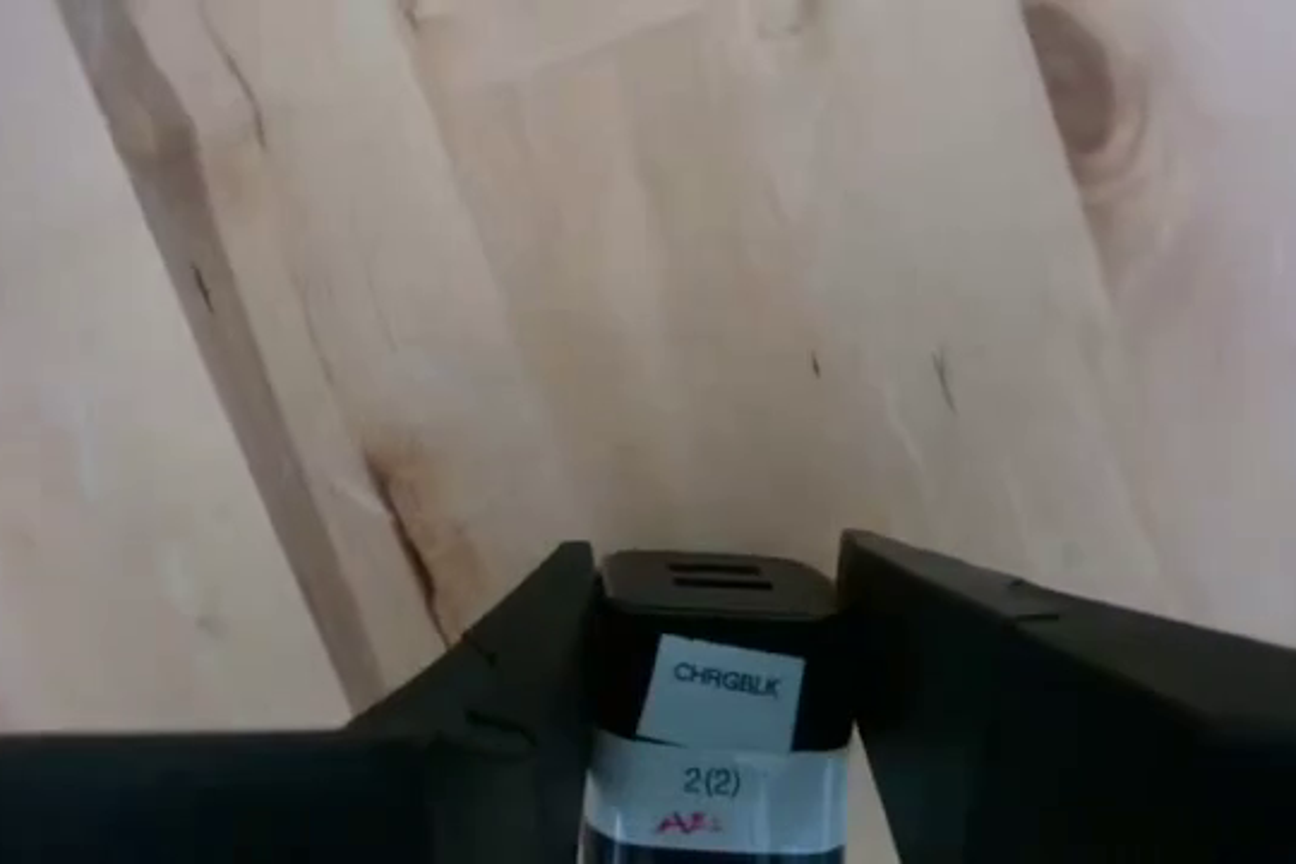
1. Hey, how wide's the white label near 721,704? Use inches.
0.4
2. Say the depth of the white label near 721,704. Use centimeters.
8.2
